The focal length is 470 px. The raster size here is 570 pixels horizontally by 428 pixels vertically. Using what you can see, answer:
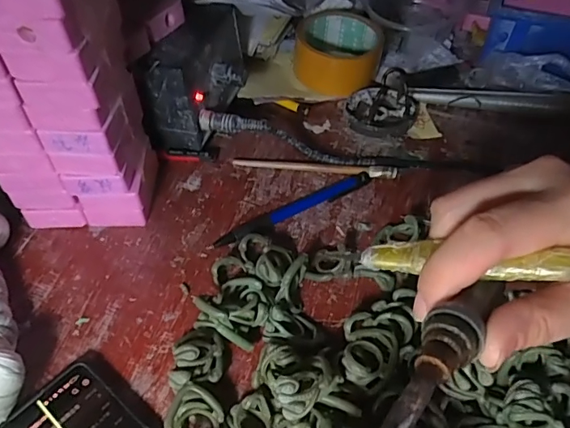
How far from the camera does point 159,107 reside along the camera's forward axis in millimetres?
379

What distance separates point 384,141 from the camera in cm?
43.1

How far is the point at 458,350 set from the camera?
0.166 m

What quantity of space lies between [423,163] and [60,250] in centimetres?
30.6

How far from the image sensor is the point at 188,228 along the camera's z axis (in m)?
0.362

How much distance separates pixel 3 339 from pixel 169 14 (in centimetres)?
26.6

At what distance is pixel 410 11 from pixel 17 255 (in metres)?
0.480

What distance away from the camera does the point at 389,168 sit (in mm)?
398

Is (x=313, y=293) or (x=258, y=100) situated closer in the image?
(x=313, y=293)

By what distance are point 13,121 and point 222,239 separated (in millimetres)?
156

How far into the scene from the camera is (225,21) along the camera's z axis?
1.388ft

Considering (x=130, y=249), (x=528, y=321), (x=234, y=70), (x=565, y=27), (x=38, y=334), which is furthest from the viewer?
(x=565, y=27)

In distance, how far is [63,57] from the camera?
25.3 centimetres

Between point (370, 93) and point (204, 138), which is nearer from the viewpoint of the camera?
point (204, 138)

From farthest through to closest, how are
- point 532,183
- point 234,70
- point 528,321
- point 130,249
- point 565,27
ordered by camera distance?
point 565,27, point 234,70, point 130,249, point 532,183, point 528,321

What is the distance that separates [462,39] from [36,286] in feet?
1.716

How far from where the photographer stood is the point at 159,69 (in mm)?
353

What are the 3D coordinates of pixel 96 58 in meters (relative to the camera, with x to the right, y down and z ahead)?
(-0.110, -0.090, 0.273)

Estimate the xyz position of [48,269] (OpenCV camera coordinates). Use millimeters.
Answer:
(-169, 40, 336)

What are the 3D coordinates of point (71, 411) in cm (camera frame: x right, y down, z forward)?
(-11.9, 11.0, 26.0)

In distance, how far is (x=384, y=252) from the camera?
0.718 feet

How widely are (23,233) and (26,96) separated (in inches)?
5.03

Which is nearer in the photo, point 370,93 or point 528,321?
point 528,321
